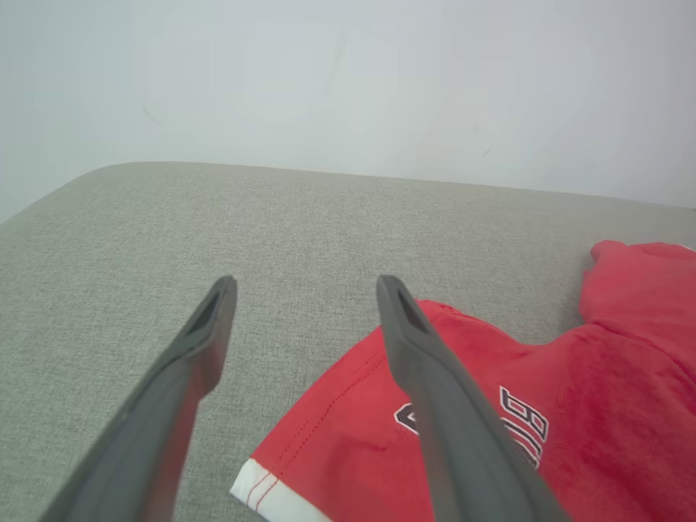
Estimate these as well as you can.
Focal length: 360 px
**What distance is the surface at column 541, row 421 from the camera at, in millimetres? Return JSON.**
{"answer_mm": 176}

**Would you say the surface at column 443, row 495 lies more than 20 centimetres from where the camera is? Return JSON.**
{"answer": false}

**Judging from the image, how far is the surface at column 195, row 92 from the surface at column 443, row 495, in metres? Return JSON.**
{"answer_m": 0.667}

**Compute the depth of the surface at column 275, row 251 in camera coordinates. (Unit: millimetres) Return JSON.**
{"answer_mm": 284}

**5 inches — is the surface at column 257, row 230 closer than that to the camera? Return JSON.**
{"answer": false}

